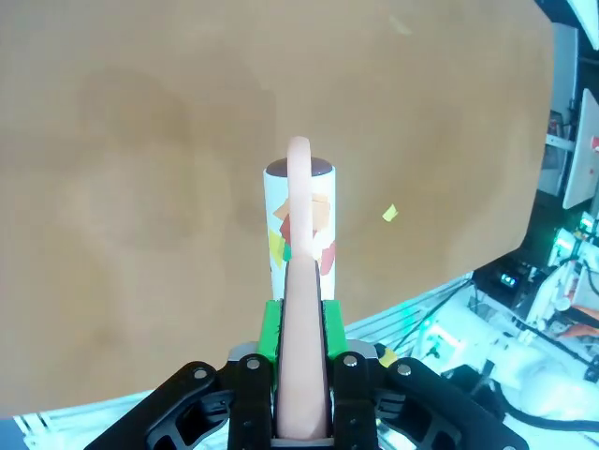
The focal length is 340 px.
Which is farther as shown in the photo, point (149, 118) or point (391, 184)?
point (391, 184)

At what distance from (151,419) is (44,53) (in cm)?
23.2

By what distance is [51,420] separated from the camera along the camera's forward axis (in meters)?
0.310

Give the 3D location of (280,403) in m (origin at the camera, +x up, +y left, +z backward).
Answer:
(-0.057, 0.006, -0.101)

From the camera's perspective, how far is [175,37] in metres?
0.210

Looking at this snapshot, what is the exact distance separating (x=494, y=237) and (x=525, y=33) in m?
0.428

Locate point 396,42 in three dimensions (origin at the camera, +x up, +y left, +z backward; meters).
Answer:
(0.202, -0.106, -0.318)

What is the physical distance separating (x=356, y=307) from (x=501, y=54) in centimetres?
47.1

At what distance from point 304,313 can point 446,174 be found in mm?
395

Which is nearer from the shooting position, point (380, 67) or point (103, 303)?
point (103, 303)

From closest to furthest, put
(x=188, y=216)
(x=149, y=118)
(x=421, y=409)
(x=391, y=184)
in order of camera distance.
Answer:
(x=421, y=409)
(x=149, y=118)
(x=188, y=216)
(x=391, y=184)

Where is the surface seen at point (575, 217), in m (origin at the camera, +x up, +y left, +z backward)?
(0.080, -1.660, -1.555)

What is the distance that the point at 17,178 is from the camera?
0.180 metres

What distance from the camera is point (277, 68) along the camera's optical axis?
263 mm

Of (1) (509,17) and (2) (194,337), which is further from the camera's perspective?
(1) (509,17)

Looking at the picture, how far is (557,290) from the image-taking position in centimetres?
166.7

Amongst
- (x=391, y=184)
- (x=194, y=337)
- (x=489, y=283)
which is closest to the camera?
(x=194, y=337)

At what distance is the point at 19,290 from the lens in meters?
0.201

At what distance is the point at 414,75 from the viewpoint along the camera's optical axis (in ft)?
1.141

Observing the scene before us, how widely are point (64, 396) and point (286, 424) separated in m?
0.289

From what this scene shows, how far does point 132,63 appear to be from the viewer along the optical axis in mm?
201

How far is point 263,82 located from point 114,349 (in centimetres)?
26.8

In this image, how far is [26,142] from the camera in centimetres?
17.6
